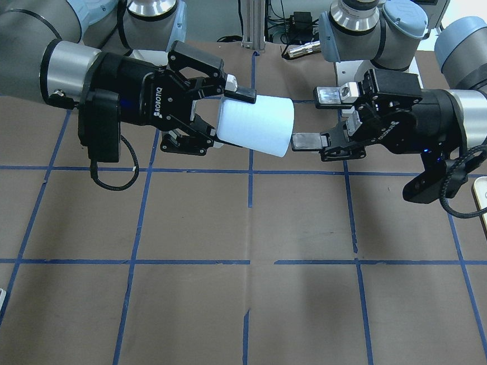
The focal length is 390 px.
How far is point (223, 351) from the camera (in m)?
0.757
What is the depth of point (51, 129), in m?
0.997
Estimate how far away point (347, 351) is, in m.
0.768
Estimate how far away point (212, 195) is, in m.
0.937
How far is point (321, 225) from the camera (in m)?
0.905
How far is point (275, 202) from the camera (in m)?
0.931
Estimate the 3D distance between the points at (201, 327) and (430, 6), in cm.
204.4
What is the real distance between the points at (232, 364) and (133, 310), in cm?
23.2
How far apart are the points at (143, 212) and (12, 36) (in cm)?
53.4
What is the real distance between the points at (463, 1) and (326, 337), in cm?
274.7
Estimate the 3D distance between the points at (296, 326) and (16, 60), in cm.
63.4
